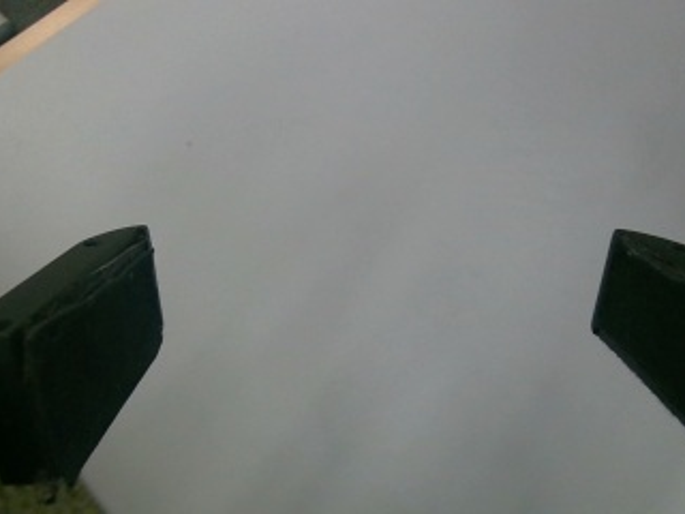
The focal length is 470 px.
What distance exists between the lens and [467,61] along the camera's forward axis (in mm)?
285

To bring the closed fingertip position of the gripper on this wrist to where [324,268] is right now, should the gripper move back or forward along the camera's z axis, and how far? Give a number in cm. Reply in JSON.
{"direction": "forward", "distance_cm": 13.0}

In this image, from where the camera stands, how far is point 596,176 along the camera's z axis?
255 mm

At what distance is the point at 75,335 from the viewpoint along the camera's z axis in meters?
0.067

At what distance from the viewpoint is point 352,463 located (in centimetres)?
20.9

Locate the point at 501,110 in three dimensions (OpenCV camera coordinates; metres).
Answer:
(0.094, -0.086, 0.271)

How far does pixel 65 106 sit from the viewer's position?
279 mm

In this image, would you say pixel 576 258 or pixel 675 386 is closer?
pixel 675 386

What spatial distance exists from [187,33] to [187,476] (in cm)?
25.9

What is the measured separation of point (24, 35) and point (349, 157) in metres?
0.251

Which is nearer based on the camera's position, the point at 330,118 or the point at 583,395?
the point at 583,395

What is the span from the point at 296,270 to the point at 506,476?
0.137 m

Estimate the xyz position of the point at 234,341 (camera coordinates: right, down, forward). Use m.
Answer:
(-0.053, 0.042, 0.229)

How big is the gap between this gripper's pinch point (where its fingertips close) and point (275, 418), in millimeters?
134

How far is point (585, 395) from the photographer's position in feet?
0.706

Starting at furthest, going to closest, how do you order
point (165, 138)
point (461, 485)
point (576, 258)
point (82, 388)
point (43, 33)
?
point (43, 33) > point (165, 138) > point (576, 258) > point (461, 485) > point (82, 388)

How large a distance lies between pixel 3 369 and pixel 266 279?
18.2 centimetres

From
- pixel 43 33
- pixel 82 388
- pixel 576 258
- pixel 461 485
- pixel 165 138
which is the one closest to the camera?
pixel 82 388

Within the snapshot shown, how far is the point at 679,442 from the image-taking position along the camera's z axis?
0.682 ft

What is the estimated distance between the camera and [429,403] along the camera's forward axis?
0.216 meters

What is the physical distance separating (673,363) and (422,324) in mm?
156

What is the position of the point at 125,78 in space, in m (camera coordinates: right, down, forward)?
(-0.134, -0.110, 0.285)

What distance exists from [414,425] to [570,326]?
91 mm

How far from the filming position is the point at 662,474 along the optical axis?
0.667ft

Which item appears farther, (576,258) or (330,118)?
(330,118)

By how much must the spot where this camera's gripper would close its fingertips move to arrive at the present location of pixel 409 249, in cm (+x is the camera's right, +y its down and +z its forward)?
(2.4, -0.6, 13.2)

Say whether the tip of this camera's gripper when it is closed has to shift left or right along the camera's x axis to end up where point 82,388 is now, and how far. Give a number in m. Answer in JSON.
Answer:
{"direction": "left", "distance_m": 0.049}
